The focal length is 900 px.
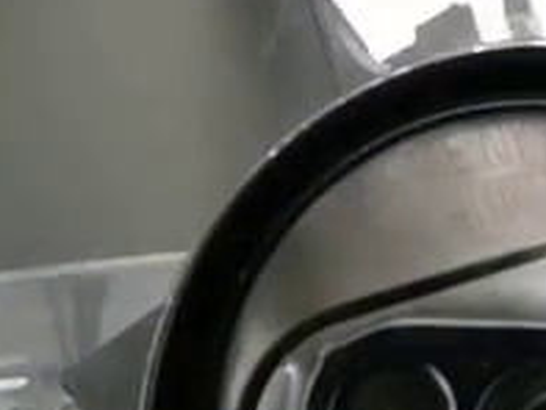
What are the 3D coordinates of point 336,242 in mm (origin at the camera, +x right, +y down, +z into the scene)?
(5, 3, 73)

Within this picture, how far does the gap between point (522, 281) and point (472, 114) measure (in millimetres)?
15

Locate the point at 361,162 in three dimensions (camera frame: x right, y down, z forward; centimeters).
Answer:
(0.8, -0.4, 7.5)

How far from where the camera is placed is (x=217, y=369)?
7.3 centimetres

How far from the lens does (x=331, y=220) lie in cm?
7.4

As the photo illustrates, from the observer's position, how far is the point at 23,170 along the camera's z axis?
338mm

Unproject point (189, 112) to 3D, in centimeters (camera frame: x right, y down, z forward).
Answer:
(-3.0, -3.5, 34.1)

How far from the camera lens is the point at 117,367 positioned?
81 mm

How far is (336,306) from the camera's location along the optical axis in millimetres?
71

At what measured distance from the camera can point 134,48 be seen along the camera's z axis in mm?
352

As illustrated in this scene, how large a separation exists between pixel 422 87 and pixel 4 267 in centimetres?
27.6

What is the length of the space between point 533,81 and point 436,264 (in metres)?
0.018

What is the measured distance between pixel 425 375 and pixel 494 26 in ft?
0.978

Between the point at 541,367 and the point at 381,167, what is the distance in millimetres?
21

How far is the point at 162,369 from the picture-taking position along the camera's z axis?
0.070m

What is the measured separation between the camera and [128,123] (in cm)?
34.1

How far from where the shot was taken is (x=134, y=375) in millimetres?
79
